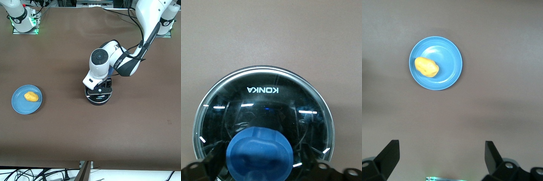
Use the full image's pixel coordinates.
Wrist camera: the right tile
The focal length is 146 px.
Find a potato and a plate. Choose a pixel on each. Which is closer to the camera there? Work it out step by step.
Potato: pixel (427, 67), depth ≈ 51.1 cm
Plate: pixel (450, 73), depth ≈ 56.7 cm
Comparison: 51.1 < 56.7
Closer: potato
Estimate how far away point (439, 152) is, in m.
0.65
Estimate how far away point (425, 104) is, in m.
0.60
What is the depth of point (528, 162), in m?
0.66
